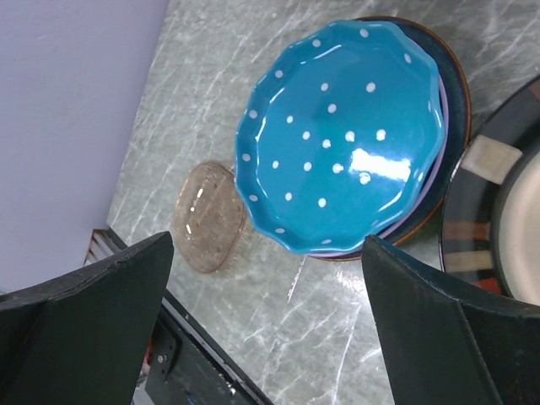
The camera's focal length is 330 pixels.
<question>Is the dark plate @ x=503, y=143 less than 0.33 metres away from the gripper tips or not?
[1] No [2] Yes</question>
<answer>2</answer>
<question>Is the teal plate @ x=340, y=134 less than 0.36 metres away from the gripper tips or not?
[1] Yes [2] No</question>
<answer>1</answer>
